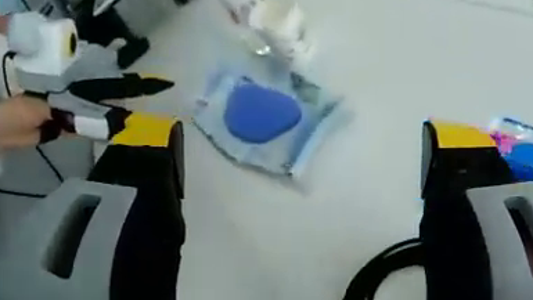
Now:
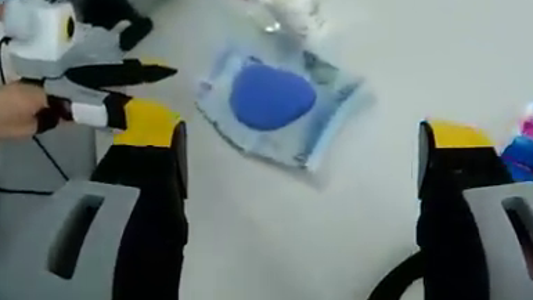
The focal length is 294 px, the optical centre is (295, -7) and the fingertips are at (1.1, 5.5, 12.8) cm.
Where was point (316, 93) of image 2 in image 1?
[301, 110]
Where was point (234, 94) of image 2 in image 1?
[228, 111]
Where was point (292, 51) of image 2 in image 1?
[281, 73]
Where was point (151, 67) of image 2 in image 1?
[149, 80]
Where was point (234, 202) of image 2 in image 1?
[227, 207]
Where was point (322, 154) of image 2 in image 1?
[305, 163]
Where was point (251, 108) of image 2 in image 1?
[243, 123]
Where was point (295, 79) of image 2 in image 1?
[283, 98]
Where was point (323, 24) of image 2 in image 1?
[309, 47]
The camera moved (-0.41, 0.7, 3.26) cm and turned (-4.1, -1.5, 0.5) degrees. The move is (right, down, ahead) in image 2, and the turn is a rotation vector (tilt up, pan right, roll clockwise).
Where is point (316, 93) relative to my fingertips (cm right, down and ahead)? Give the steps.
Same point in image 1: (301, 110)
Lens distortion: small
Without the rotation = (301, 110) rotated by (4.1, 1.5, -0.5) degrees = (309, 86)
Parallax in x = 309 − 316 = -7 px, too small to triangulate
Estimated depth ≈ 28.0 cm
Right of the camera ≈ 2.0 cm
Down from the camera ≈ 10.0 cm
From the fingertips = (right, down, depth) − fingertips = (2.0, 10.0, 28.0) − (1.1, 5.5, 12.8) = (0.9, 4.5, 15.2) cm
Between the fingers? no
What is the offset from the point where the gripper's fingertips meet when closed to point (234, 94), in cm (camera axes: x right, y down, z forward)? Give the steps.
Same point in image 1: (228, 111)
Lens distortion: small
Without the rotation = (228, 111) rotated by (4.1, 1.5, -0.5) degrees = (239, 87)
Parallax in y = 87 − 94 = -7 px, too small to triangulate
Estimated depth ≈ 32.0 cm
Right of the camera ≈ -7.1 cm
Down from the camera ≈ 11.8 cm
From the fingertips = (right, down, depth) − fingertips = (-7.1, 11.8, 32.0) − (1.1, 5.5, 12.8) = (-8.2, 6.3, 19.2) cm
Between the fingers? no
